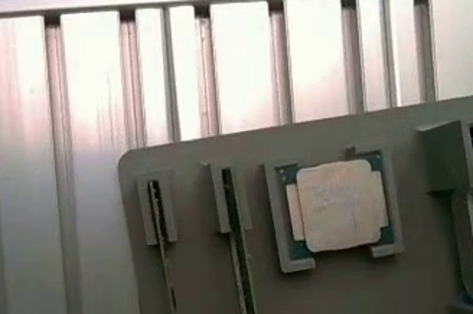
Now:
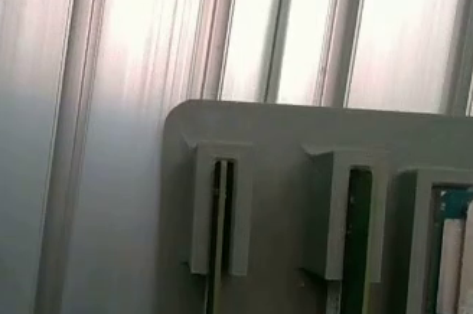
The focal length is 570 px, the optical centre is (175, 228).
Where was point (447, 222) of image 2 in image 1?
[287, 187]
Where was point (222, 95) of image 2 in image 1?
[148, 143]
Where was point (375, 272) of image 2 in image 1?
[248, 222]
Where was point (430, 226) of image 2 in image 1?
[280, 191]
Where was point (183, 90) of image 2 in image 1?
[125, 144]
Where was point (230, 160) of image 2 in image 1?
[154, 181]
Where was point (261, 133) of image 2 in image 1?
[174, 159]
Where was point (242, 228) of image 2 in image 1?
[170, 214]
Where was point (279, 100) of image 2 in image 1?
[182, 137]
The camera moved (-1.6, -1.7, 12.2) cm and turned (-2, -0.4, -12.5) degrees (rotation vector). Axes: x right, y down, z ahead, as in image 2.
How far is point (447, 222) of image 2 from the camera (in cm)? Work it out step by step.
Match in image 1: (287, 187)
Lens distortion: small
Corrected for the turn = (287, 187) rotated by (2, 0.4, 12.5) degrees = (300, 193)
Disparity in x = 300 - 447 = -147 px
Pixels from centre = 300 - 175 = 125 px
Depth = (focal length · move right - pixels from centre · move ahead) / disparity = (570 · (-1.6) - 125 · 12.2) / (-147) = (-912 - 1525) / (-147) = -2437 / (-147) = 16.6 cm
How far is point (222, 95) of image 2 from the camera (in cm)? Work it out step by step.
Match in image 1: (148, 143)
Lens distortion: small
Corrected for the turn = (148, 143) rotated by (2, 0.4, 12.5) degrees = (173, 119)
Disparity in x = 173 - 222 = -49 px
Pixels from centre = 173 - 175 = -2 px
Depth = (focal length · move right - pixels from centre · move ahead) / disparity = (570 · (-1.6) - (-2) · 12.2) / (-49) = (-912 - (-24.4)) / (-49) = -887.6 / (-49) = 18.1 cm
